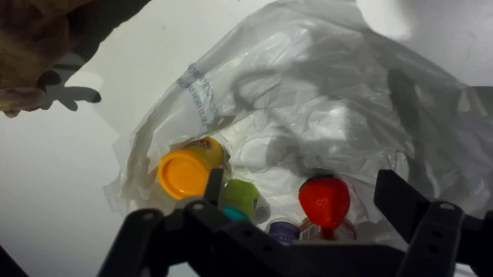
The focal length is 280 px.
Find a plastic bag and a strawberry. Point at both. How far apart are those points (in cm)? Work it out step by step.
Plastic bag: pixel (322, 101), depth ≈ 23.2 cm
Strawberry: pixel (324, 198), depth ≈ 24.0 cm
Gap in the image plane ≈ 8.2 cm
Depth gap = 24.0 - 23.2 = 0.8 cm
Distance = √(gap in the image plane² + depth gap²) = √(8.2² + 0.8²) = 8.2 cm
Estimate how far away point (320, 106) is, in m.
0.237
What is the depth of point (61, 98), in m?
0.319
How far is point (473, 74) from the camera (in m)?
0.208
